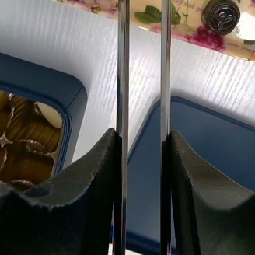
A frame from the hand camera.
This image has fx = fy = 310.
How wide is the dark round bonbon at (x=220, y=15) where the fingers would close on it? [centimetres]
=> 2.6cm
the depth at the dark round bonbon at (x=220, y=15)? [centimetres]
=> It's 22.7cm away.
